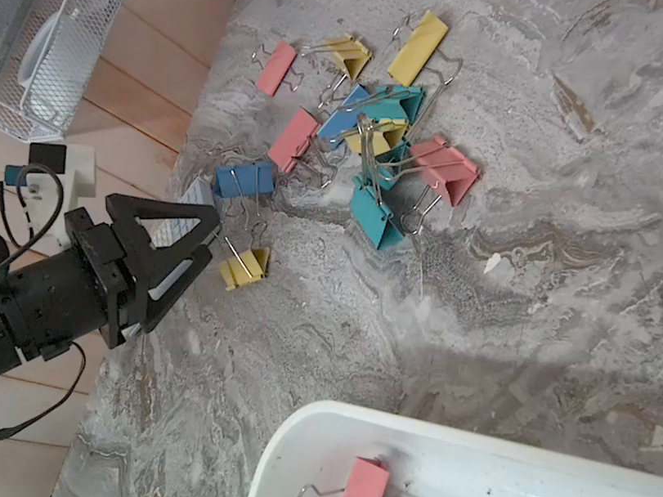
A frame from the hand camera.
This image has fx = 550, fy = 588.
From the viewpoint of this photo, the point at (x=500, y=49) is 369 mm away.
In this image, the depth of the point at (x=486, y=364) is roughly 292 mm.
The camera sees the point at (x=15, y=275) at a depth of 354 mm.
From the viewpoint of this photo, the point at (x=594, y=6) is 323 mm away.
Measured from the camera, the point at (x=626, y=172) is 273 mm away.
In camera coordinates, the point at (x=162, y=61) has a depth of 760 mm.
